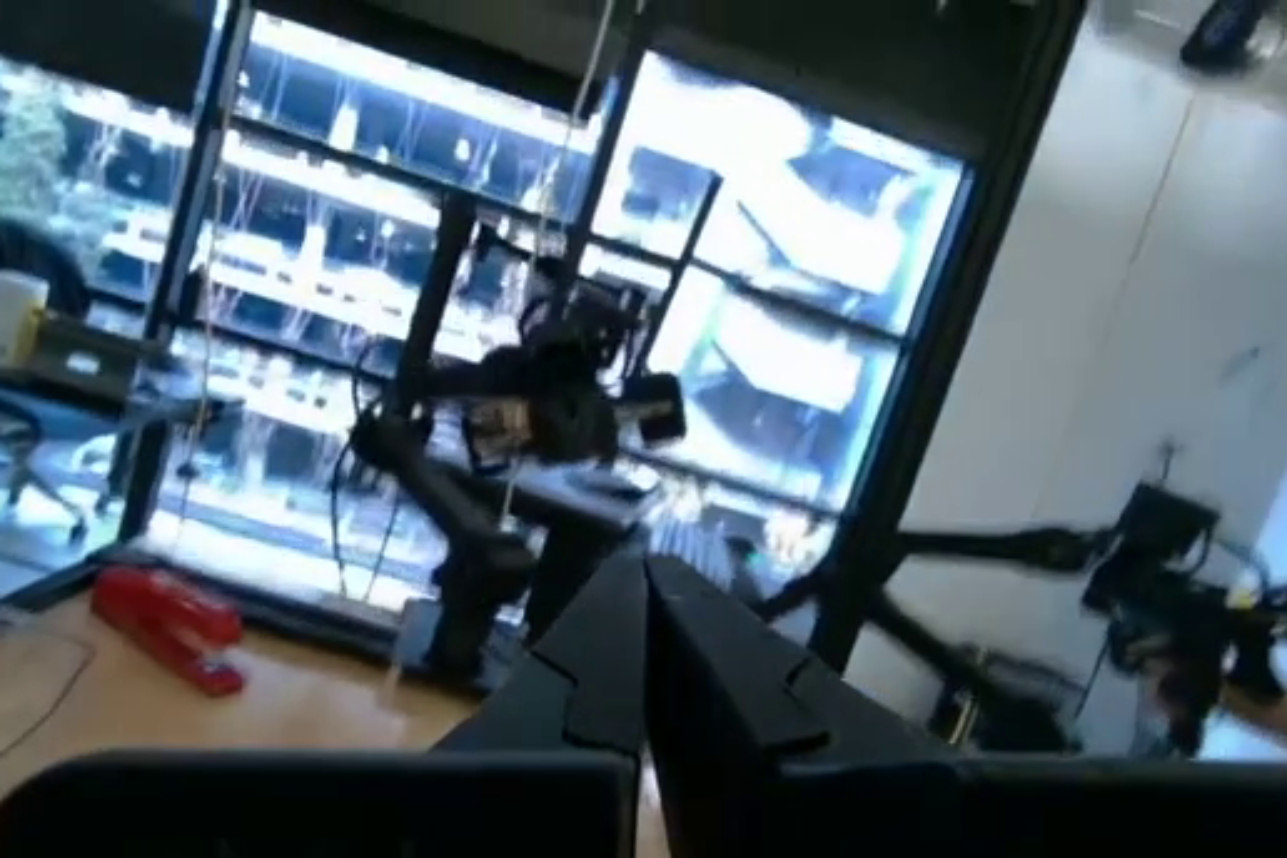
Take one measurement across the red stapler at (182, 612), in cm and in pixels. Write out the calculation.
Actual span ≈ 7.0 cm
Endpoints: (152, 657), (199, 589)
Span in the image = √((199 - 152)² + (657 - 589)²) = 83 px
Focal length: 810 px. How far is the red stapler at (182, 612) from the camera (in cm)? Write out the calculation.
Depth = focal length · actual span / span in the image = 810 · 7.0 / 83 = 68.3 cm
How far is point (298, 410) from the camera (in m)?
2.99
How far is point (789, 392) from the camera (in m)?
2.99
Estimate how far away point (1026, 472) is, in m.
2.79
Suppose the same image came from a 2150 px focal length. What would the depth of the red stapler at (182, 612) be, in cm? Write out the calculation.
Depth = focal length · actual span / span in the image = 2150 · 7.0 / 83 = 181.3 cm
